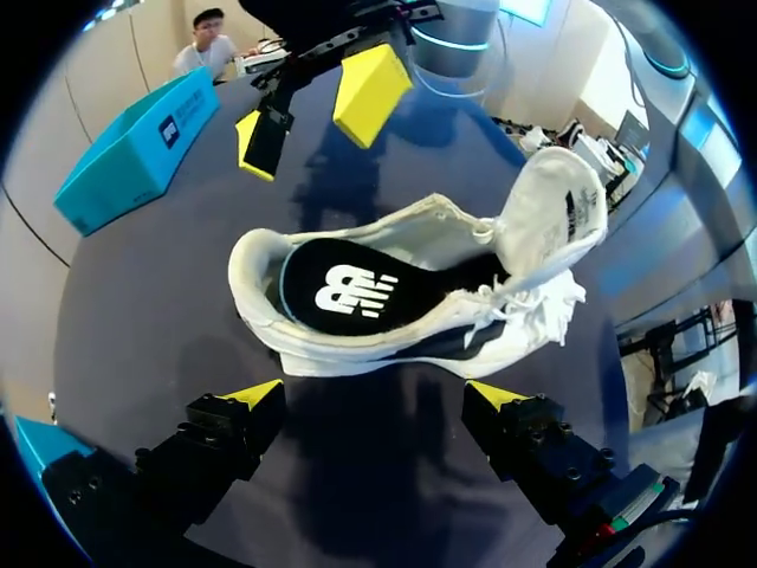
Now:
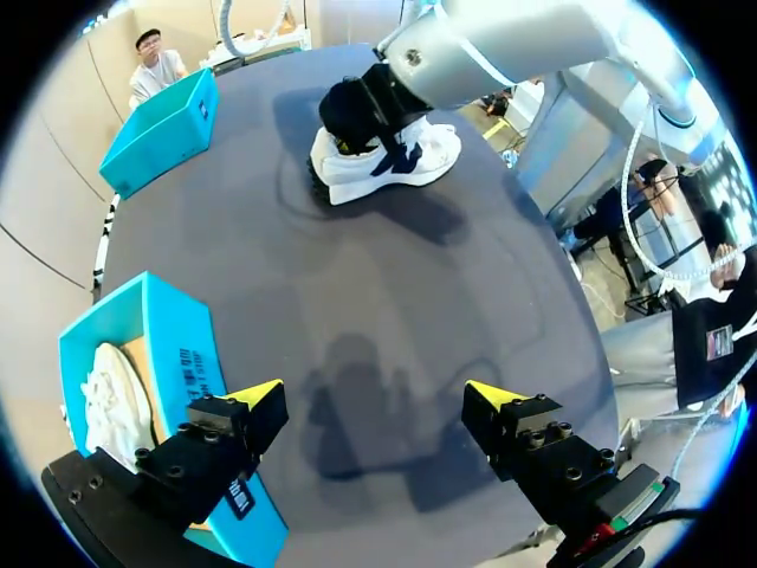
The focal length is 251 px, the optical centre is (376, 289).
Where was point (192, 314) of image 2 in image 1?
hidden
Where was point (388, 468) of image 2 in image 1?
out of view
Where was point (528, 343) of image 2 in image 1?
out of view
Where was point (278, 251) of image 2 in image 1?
hidden
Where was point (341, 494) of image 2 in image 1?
out of view
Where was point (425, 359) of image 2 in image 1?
out of view
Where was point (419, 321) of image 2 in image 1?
out of view
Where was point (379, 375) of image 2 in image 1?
out of view
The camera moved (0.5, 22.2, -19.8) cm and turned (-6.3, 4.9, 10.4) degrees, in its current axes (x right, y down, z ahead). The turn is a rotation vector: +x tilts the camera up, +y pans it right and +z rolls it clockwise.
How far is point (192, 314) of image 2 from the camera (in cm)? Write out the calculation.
Same point in image 1: hidden, so can't triangulate
Depth by eye: about 26.5 cm
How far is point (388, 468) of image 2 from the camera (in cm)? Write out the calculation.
Same point in image 1: out of view, so can't triangulate
Depth by eye: about 26.9 cm
